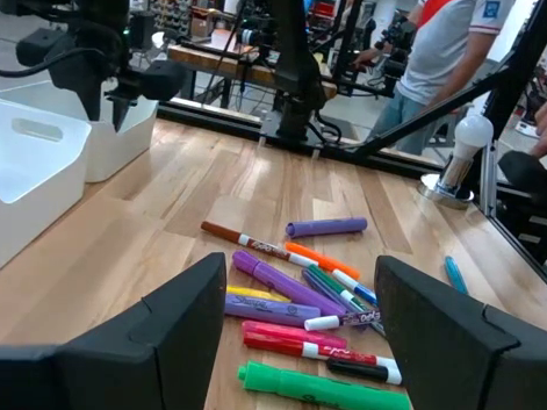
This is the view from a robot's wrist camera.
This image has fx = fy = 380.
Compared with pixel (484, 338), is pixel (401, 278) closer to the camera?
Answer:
nope
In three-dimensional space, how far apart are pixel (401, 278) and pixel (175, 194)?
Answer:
427 millimetres
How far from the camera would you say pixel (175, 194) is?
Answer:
486 millimetres
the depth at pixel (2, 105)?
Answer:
404 millimetres
